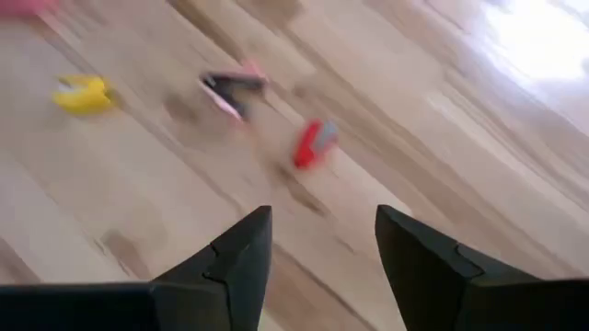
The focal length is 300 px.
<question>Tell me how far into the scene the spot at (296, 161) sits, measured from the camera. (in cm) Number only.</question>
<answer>24.3</answer>
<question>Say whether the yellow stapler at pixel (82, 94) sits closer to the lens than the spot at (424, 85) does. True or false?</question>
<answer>True</answer>
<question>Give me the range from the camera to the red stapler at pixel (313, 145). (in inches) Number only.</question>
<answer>9.4</answer>
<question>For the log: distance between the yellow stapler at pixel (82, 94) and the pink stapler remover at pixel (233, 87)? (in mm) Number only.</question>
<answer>117</answer>
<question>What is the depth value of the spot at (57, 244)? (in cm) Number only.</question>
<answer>21.9</answer>
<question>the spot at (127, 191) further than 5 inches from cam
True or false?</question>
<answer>True</answer>
